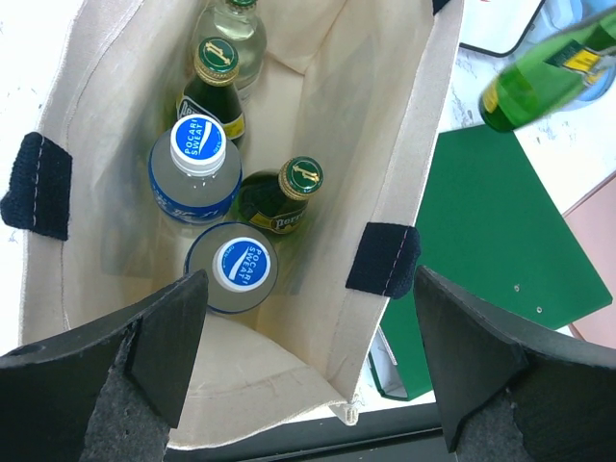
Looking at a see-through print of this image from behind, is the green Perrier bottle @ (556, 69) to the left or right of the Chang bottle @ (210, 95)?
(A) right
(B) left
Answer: B
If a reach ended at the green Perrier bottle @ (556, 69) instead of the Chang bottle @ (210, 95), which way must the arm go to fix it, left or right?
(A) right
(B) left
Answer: B
